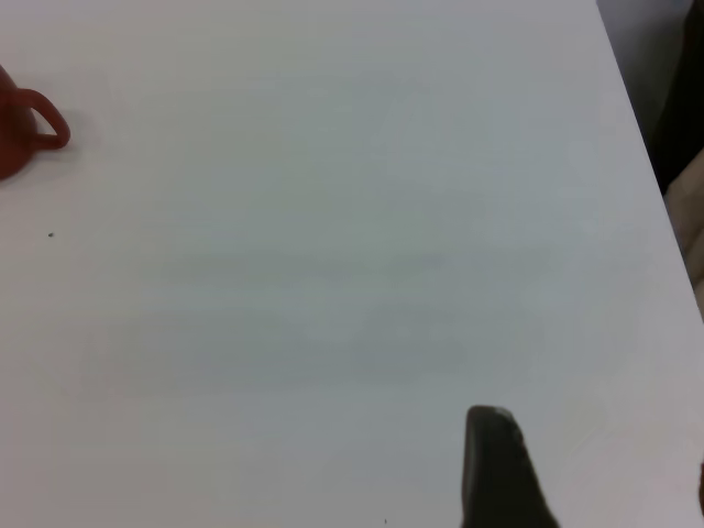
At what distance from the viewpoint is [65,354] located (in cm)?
46.7

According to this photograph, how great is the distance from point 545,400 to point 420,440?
0.286ft

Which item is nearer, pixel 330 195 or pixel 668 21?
pixel 330 195

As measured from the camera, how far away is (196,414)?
1.454ft

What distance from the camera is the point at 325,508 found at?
0.411 meters

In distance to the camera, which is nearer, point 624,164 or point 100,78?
point 624,164

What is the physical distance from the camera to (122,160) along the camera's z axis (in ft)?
1.825

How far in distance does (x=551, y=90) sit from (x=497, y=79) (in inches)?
1.86

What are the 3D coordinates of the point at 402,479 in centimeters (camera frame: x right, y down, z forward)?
(3.5, 13.1, 41.9)

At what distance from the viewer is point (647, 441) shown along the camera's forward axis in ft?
1.410

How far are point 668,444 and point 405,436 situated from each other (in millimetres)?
166

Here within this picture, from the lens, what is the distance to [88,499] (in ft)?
1.367

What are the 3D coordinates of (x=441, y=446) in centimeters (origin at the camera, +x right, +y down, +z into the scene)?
(6.1, 11.3, 43.0)

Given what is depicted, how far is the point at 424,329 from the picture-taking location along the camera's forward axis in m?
0.472

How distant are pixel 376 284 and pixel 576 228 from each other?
161 mm

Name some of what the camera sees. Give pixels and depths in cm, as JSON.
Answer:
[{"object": "red cup", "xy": [23, 125], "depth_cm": 51.8}]

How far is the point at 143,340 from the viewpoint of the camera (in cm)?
47.2

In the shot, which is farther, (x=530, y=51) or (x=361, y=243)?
(x=530, y=51)
